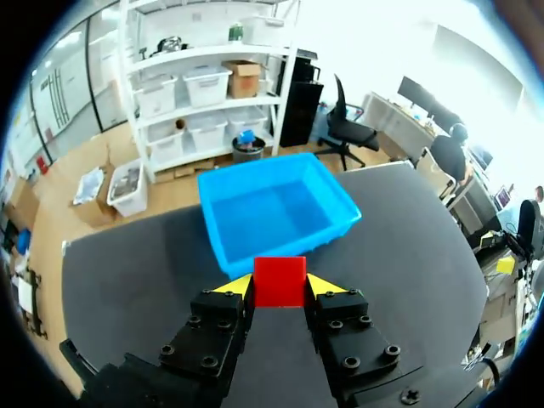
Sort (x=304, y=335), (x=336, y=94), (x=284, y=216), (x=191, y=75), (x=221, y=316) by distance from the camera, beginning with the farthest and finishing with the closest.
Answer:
(x=336, y=94) → (x=191, y=75) → (x=284, y=216) → (x=304, y=335) → (x=221, y=316)

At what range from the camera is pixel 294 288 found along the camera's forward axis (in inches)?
4.06

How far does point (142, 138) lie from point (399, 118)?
3171 millimetres

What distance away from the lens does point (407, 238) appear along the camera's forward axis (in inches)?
13.82

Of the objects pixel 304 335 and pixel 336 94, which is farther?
pixel 336 94

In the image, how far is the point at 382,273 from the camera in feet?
0.950

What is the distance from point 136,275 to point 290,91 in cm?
155.3

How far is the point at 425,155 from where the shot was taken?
1179 millimetres

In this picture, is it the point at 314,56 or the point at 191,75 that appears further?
the point at 314,56

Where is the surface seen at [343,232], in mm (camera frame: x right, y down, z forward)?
(116, 44, 309)

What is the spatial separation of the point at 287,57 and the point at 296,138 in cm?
87.2

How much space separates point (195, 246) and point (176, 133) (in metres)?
1.141

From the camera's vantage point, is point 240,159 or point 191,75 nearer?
point 191,75

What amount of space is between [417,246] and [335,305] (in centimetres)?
42.3

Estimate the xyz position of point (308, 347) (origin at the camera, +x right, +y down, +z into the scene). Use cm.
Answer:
(4.2, 20.1, 20.0)

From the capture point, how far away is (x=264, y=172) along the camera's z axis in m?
0.332

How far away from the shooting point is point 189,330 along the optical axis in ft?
0.183

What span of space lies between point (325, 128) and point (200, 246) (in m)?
1.851

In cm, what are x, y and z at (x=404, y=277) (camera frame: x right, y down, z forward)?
(25.9, 14.4, 28.7)

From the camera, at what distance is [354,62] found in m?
1.495

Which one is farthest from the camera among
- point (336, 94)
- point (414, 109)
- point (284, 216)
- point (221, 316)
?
point (414, 109)

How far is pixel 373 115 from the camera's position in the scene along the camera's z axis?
2.210 meters

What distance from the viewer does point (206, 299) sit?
74mm
